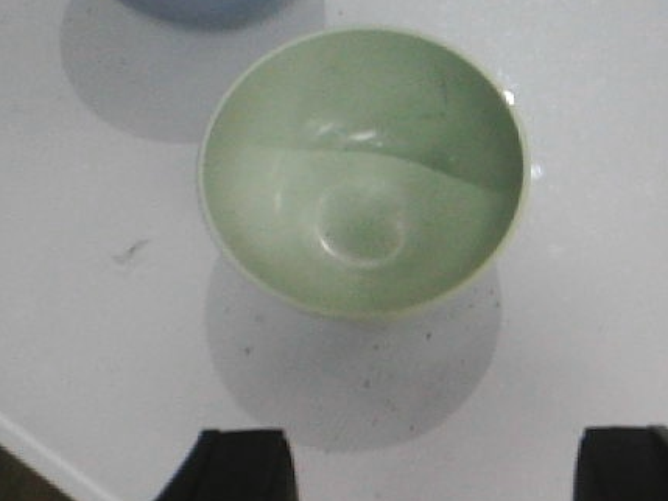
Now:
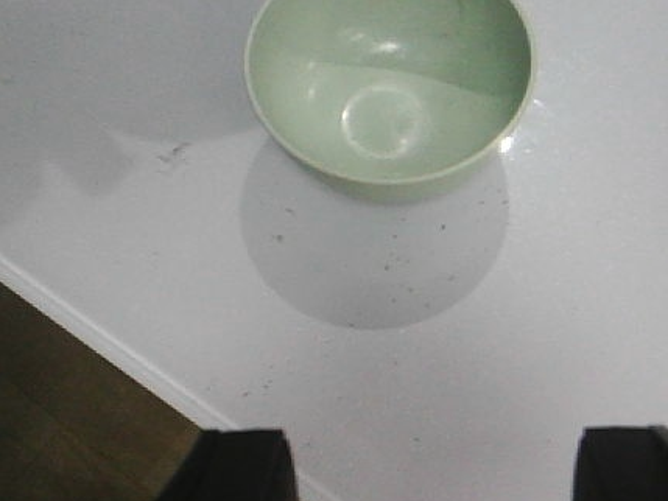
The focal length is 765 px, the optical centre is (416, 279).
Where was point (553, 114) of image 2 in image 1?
[550, 199]
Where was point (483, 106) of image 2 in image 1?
[473, 199]
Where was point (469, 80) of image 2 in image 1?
[456, 167]
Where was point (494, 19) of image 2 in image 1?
[482, 109]
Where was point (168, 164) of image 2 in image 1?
[125, 265]
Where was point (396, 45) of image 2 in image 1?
[374, 132]
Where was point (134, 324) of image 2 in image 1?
[89, 455]
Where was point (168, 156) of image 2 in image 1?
[125, 255]
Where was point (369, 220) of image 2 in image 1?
[347, 327]
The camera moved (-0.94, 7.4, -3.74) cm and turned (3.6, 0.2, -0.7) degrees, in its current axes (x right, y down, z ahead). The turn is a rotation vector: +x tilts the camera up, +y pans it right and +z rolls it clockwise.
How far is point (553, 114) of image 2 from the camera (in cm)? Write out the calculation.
Same point in image 1: (550, 199)
Lens distortion: small
Without the rotation = (550, 199) rotated by (-3.6, -0.2, 0.7) degrees = (547, 249)
Shift in y = 249 - 114 = 135 px
Pixels from centre = 249 - 279 = -30 px
Depth = (focal length × move down - pixels from centre × move ahead) / shift = (765 × 7.4 - (-30) × (-3.74)) / 135 = (5661 - 112.2) / 135 = 5548.8 / 135 = 41.1 cm
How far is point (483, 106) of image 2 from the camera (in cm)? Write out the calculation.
Same point in image 1: (473, 199)
Lens distortion: small
Without the rotation = (473, 199) rotated by (-3.6, -0.2, 0.7) degrees = (471, 248)
Shift in y = 248 - 106 = 142 px
Pixels from centre = 248 - 279 = -31 px
Depth = (focal length × move down - pixels from centre × move ahead) / shift = (765 × 7.4 - (-31) × (-3.74)) / 142 = (5661 - 115.94) / 142 = 5545.06 / 142 = 39.0 cm
